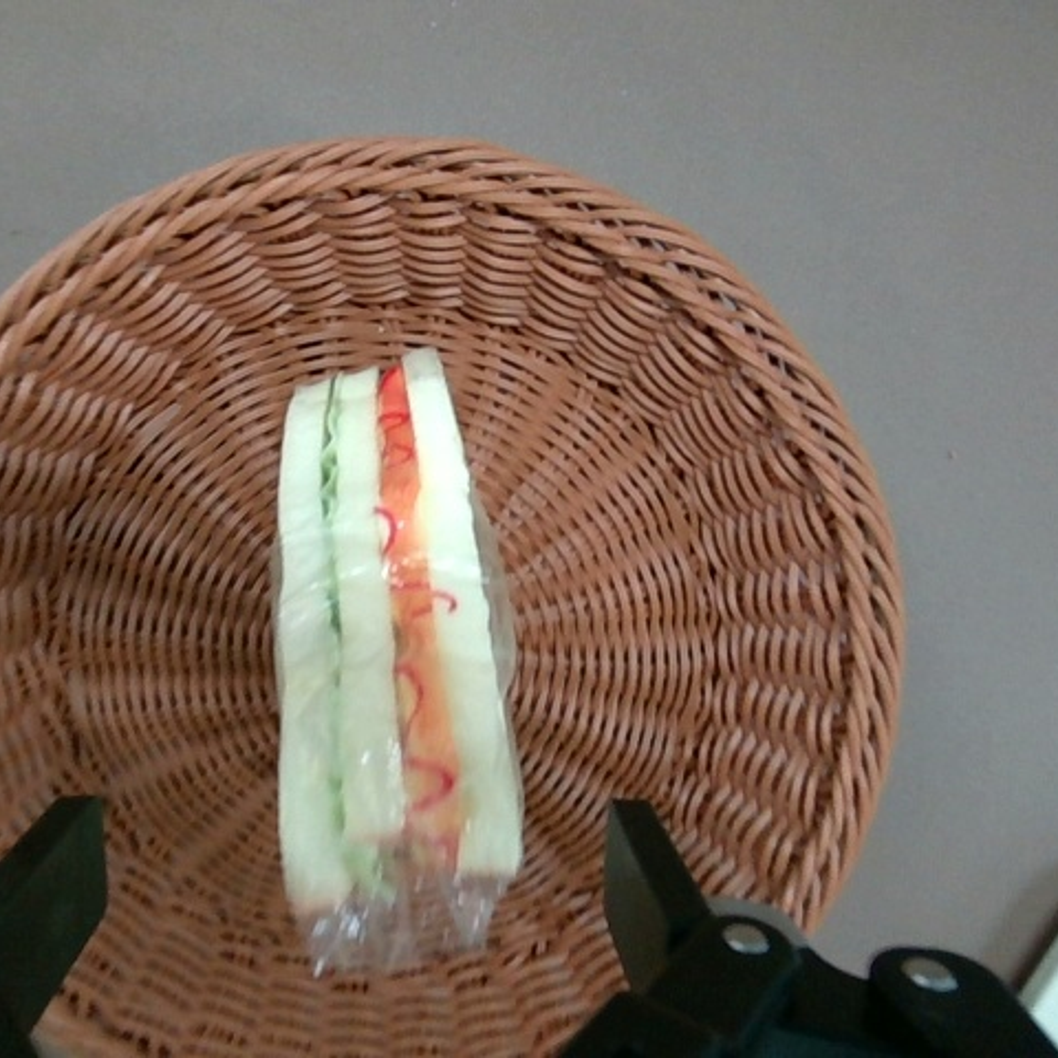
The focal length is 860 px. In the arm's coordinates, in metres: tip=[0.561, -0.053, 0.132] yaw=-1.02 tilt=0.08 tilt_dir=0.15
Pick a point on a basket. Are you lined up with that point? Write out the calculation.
Basket: pixel (684, 508)
Going straight down, the gripper lands at: (364, 784)
Gap right in the picture ~ 0.102 m
Gap up in the picture ~ 0.052 m
Picture right, in the arm's axes = (cos(yaw), sin(yaw)) = (cos(-1.02), sin(-1.02)) = (0.523, -0.852)
Picture up, in the arm's axes = (-sin(yaw), cos(yaw)) = (0.852, 0.523)
Move = gap right * picture right + gap up * picture up = 0.102 * (0.523, -0.852) + 0.052 * (0.852, 0.523) = (0.098, -0.060) m
Target = tip + move = (0.561, -0.053) + (0.098, -0.060) = (0.659, -0.113) m
Distance to move = sqrt(0.098**2 + (-0.060)**2) = 0.115 m
Lined up (within 0.02 m)? 0.115 >= 0.02, so no
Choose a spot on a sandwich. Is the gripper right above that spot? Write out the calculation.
Sandwich: pixel (386, 640)
Going straight down, the gripper lands at: (364, 784)
Gap right in the picture ~ 0.005 m
Gap up in the picture ~ 0.029 m
Picture right, in the arm's axes = (cos(yaw), sin(yaw)) = (cos(-1.02), sin(-1.02)) = (0.523, -0.852)
Picture up, in the arm's axes = (-sin(yaw), cos(yaw)) = (0.852, 0.523)
Move = gap right * picture right + gap up * picture up = 0.005 * (0.523, -0.852) + 0.029 * (0.852, 0.523) = (0.027, 0.011) m
Target = tip + move = (0.561, -0.053) + (0.027, 0.011) = (0.588, -0.042) m
Distance to move = sqrt(0.027**2 + 0.011**2) = 0.029 m
Lined up (within 0.02 m)? 0.029 >= 0.02, so no
